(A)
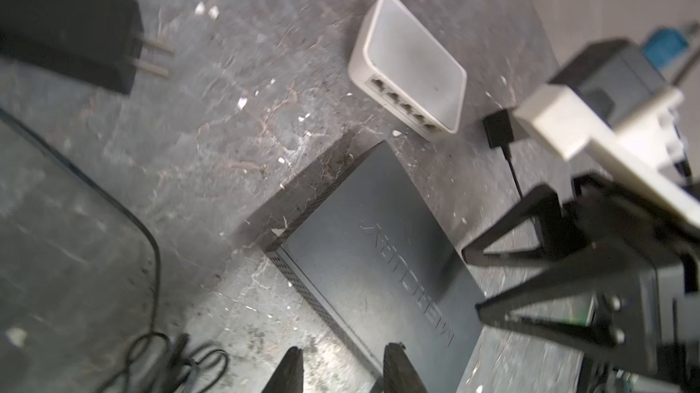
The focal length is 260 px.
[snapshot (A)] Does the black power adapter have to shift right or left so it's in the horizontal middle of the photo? right
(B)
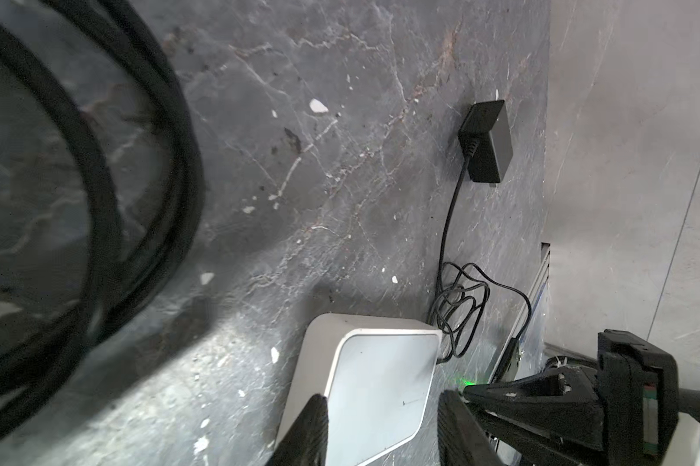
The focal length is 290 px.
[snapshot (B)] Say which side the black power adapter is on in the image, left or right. right
